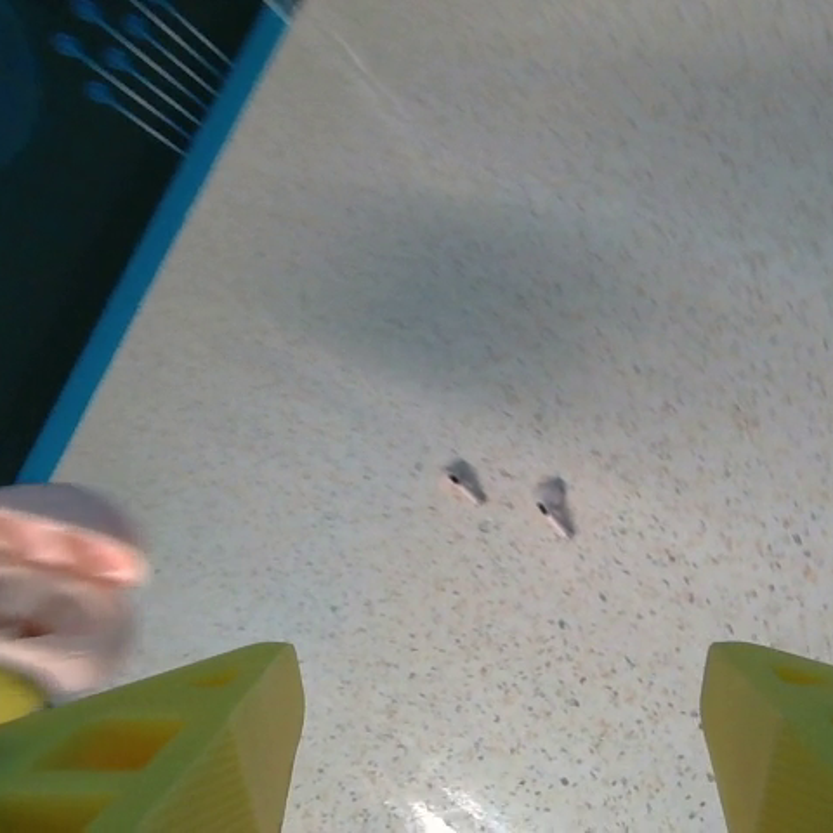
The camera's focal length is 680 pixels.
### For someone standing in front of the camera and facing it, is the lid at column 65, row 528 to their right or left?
right

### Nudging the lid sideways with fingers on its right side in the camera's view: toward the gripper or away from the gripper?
away from the gripper

